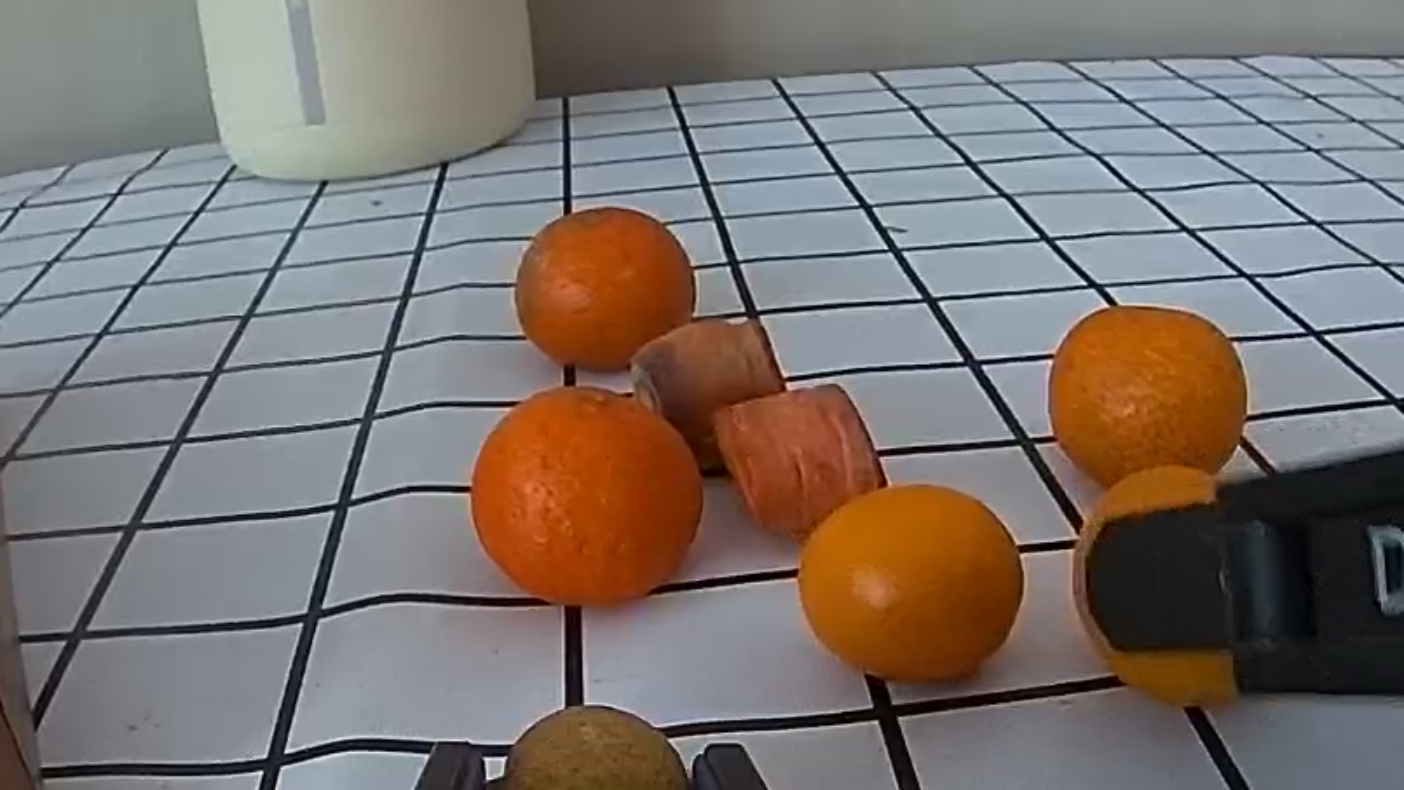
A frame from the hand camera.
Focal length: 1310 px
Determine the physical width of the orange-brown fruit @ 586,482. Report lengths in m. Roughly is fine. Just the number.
0.04
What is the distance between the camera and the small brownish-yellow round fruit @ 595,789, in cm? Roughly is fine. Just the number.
14
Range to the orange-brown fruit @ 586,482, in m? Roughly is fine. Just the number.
0.21
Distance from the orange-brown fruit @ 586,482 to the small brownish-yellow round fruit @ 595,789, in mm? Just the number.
79
